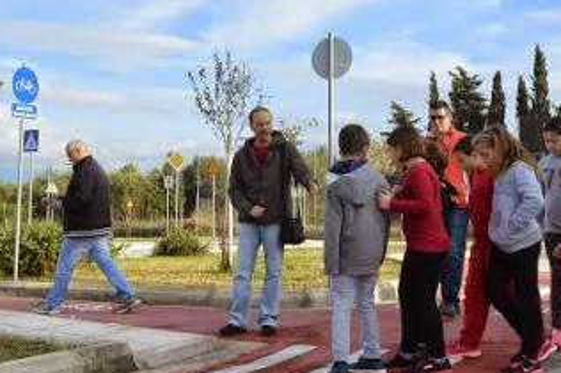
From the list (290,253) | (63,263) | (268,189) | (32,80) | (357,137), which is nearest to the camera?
(357,137)

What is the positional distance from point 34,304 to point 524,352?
6.04 meters

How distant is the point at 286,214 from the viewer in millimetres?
8322

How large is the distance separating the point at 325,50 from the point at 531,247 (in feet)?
15.5

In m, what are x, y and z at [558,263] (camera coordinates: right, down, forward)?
(2.22, 0.62, 7.75)

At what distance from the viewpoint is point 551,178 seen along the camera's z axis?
25.6ft

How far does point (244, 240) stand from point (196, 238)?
42.0 ft

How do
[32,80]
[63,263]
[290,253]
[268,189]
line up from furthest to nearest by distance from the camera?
[290,253] → [32,80] → [63,263] → [268,189]

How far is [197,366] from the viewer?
723 cm

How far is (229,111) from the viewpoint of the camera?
18199mm

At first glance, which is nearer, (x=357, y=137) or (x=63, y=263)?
(x=357, y=137)

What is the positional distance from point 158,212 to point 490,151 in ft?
179

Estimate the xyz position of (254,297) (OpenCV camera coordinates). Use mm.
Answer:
(-303, 1286, 10993)

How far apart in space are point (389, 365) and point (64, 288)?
4.27 m

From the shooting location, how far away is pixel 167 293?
1119 cm

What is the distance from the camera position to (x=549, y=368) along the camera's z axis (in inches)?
270

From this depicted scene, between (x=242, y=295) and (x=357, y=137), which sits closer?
(x=357, y=137)

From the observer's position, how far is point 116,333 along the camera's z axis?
8.26 m

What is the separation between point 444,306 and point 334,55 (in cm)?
319

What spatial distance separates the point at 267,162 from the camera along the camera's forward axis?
8303 millimetres

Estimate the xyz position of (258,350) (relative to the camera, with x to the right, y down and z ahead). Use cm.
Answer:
(-19, 136, 786)

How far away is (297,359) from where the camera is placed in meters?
7.40

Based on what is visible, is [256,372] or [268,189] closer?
[256,372]
